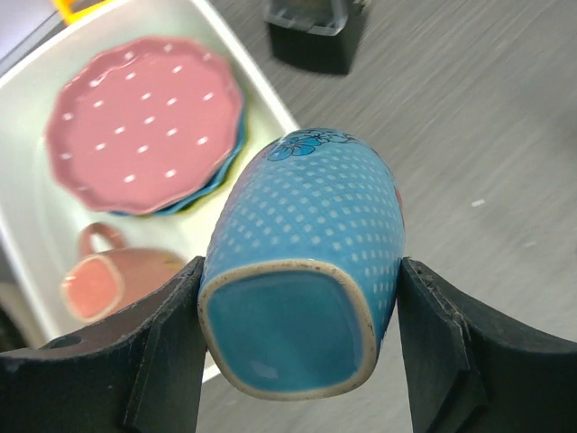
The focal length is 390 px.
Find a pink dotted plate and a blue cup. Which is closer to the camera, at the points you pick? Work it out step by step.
Pink dotted plate: at (145, 122), depth ≈ 39.3 cm
Blue cup: at (307, 262), depth ≈ 10.5 cm
Comparison: 10.5 < 39.3
Closer to the camera: blue cup
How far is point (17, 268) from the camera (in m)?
0.35
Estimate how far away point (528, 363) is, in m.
0.06
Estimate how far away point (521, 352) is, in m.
0.06
